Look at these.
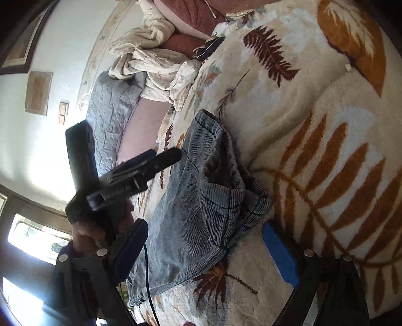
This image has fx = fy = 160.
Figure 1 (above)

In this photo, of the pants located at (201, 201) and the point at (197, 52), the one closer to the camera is the pants located at (201, 201).
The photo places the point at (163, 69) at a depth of 431 mm.
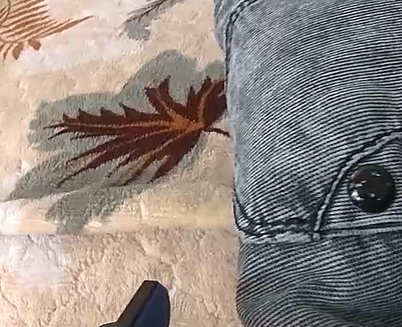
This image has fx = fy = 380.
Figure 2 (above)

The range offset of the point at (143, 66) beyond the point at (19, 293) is 92 mm.
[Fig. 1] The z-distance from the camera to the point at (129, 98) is 520 mm.
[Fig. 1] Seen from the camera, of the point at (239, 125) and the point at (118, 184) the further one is the point at (239, 125).
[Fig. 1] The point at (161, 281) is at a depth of 229 mm.
